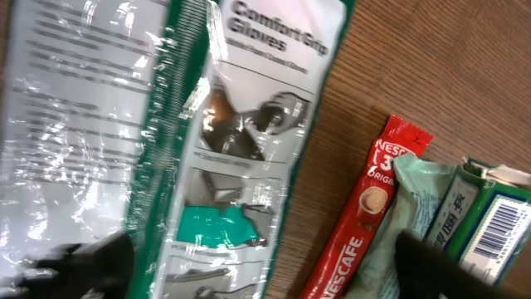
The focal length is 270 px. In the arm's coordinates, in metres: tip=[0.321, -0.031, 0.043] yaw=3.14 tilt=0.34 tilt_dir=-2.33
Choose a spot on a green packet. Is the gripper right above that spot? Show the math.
Green packet: at (487, 241)
Where the gripper would land: (244, 199)
Error right in the image ≈ 0.095 m
Error up in the image ≈ -0.007 m
Image right, in the arm's axes = (cos(yaw), sin(yaw)) = (cos(3.14), sin(3.14)) = (-1.000, 0.002)
Image up, in the arm's axes = (-sin(yaw), cos(yaw)) = (-0.002, -1.000)
Move = error right × image right + error up × image up = 0.095 × (-1.000, 0.002) + (-0.007) × (-0.002, -1.000) = (-0.095, 0.007) m
Target = tip + move = (0.321, -0.031) + (-0.095, 0.007) = (0.226, -0.024) m
Distance to move = √((-0.095)² + 0.007²) = 0.095 m
Lined up (within 0.02 m)? 0.095 ≥ 0.02, so no
